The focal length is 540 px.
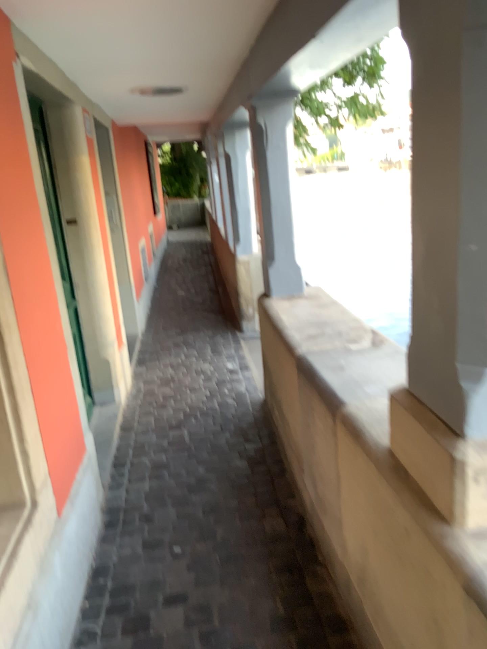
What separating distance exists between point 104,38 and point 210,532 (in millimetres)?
2152

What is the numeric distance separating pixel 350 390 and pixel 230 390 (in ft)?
6.88

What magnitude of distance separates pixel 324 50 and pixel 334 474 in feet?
4.67

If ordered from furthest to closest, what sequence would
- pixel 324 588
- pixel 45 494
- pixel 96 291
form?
pixel 96 291 → pixel 324 588 → pixel 45 494

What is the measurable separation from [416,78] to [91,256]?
279 centimetres

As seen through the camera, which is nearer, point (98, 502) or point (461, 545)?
point (461, 545)

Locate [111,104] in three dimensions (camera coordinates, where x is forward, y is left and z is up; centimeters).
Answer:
(386, 96, 157)

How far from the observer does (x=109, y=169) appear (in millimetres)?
3986

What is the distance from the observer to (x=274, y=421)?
305 centimetres

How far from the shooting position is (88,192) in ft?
11.6

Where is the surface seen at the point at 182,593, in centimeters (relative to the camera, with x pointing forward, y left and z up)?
(197, 23, -99)

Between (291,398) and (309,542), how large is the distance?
0.61 metres

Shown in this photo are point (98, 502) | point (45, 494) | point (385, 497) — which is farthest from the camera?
point (98, 502)

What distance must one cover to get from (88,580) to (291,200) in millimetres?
2568

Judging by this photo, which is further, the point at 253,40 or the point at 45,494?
the point at 253,40

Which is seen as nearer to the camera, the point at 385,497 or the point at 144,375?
the point at 385,497

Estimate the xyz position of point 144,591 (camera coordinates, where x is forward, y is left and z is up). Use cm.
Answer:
(200, 37, -100)

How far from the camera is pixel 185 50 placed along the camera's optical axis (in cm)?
256

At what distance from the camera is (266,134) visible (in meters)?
3.00

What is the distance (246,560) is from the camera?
2107 millimetres

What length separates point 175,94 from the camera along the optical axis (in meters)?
3.63

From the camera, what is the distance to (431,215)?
1.09m

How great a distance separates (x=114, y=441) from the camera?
126 inches
